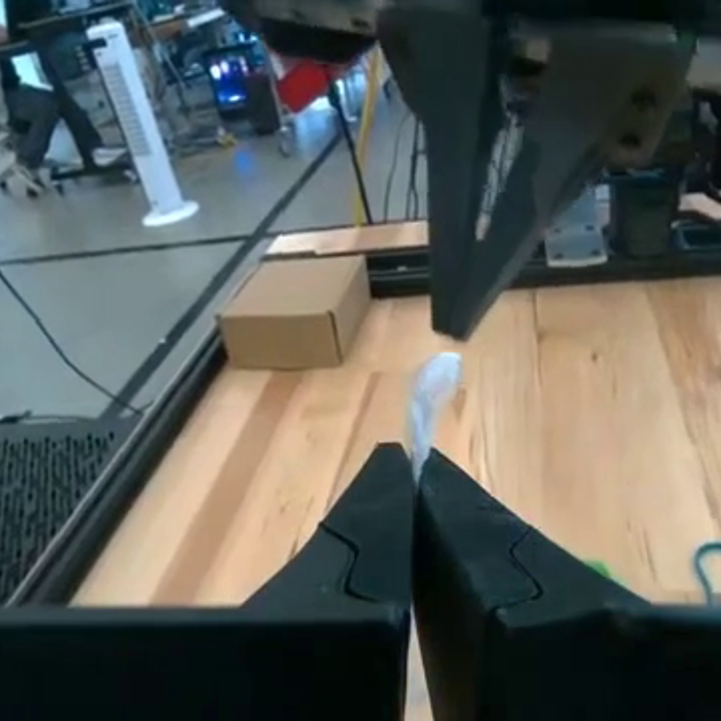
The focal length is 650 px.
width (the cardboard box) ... 5.0 inches
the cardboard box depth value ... 20.8 inches
